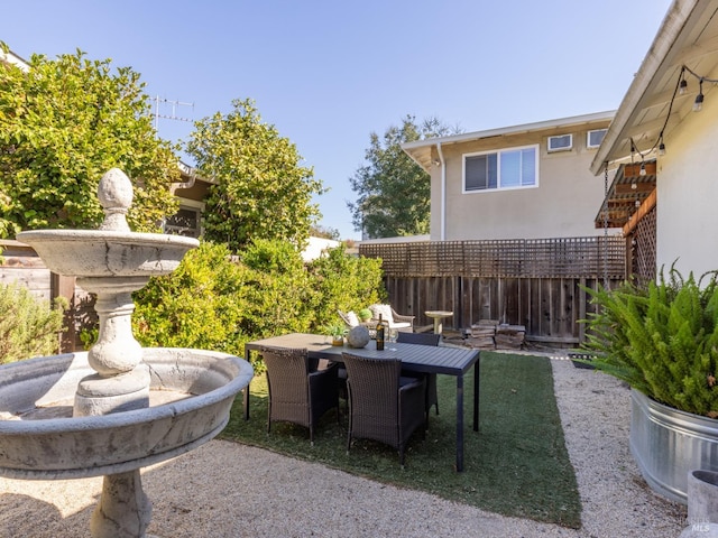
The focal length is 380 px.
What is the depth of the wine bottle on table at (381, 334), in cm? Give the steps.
Edge pixels: (381, 313), (380, 350)
Physical size ~ 38.7 cm
Apparent size = sqrt((381 - 380)**2 + (350 - 313)**2) = 37 px
Depth = focal length * physical size / apparent size = 380 * 38.7 / 37 = 397.5 cm
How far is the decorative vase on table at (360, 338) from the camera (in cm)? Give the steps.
Edge pixels: (360, 324), (360, 348)
Physical size ~ 25.3 cm
Apparent size = 348 - 324 = 24 px
Depth = focal length * physical size / apparent size = 380 * 25.3 / 24 = 400.6 cm
